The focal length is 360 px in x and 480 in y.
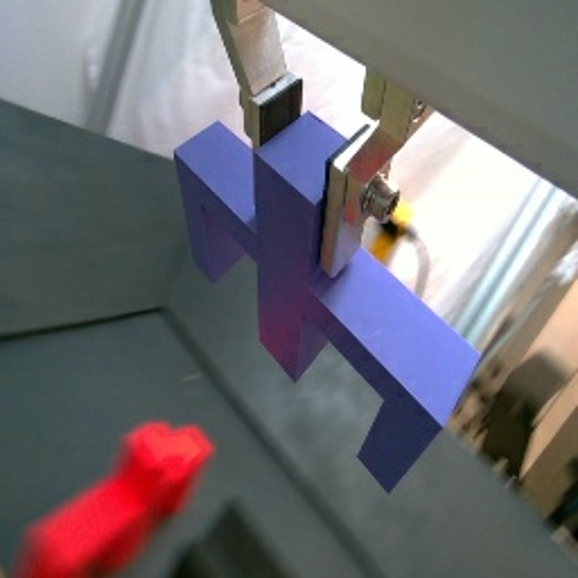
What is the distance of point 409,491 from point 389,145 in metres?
0.49

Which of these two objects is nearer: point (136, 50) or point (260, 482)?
point (260, 482)

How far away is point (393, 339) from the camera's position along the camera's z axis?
0.13 metres

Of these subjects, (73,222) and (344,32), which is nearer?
(344,32)

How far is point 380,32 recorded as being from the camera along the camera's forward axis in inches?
2.82

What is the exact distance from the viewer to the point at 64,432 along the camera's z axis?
365mm

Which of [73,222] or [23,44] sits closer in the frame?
[73,222]

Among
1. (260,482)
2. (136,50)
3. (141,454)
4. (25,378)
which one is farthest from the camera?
(136,50)

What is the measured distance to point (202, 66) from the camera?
80.9 centimetres

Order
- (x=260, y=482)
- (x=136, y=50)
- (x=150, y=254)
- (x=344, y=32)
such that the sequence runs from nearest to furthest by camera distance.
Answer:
(x=344, y=32)
(x=260, y=482)
(x=150, y=254)
(x=136, y=50)

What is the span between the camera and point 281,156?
12.9 centimetres

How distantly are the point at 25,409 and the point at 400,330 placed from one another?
1.274ft

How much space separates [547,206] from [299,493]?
53.4cm

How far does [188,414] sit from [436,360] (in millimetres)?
416

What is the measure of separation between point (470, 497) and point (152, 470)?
0.45m

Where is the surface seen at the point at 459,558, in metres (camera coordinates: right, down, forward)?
(0.239, 0.271, 0.472)

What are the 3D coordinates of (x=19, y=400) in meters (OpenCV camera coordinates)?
(-0.271, 0.084, 0.360)

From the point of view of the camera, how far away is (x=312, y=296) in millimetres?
143

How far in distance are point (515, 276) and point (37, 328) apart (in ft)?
2.37

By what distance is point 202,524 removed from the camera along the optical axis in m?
0.38

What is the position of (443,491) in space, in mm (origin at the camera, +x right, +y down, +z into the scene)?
(232, 216, 505)

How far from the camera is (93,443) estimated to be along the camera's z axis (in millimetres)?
375

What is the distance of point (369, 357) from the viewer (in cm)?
13.3
